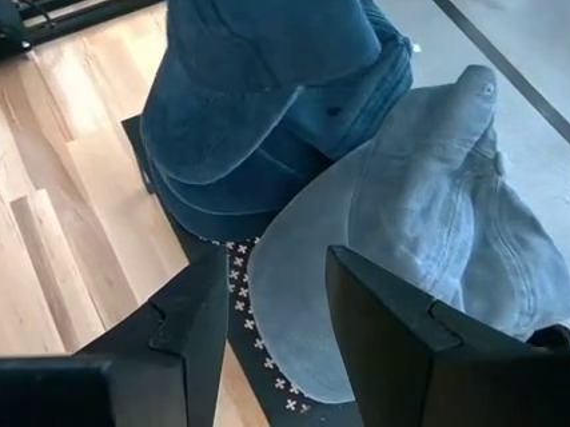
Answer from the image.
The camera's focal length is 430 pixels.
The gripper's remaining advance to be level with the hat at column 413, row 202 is 13.0 cm.
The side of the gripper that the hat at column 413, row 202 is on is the right.
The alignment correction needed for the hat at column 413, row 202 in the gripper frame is 8.6 cm to the right and 3.7 cm down.
